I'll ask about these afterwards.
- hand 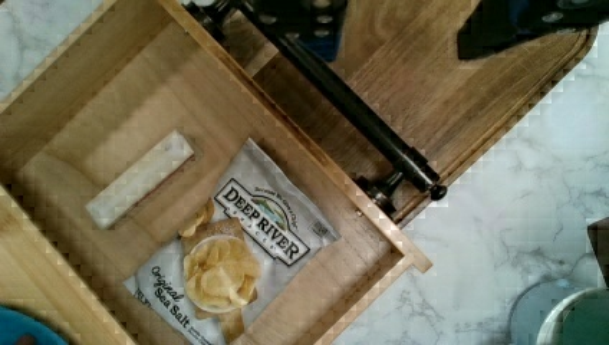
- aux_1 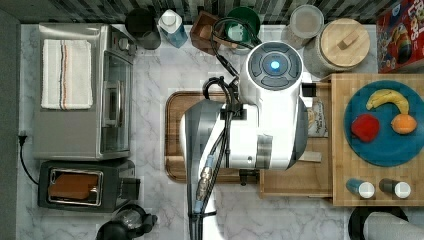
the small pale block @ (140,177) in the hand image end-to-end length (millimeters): 116
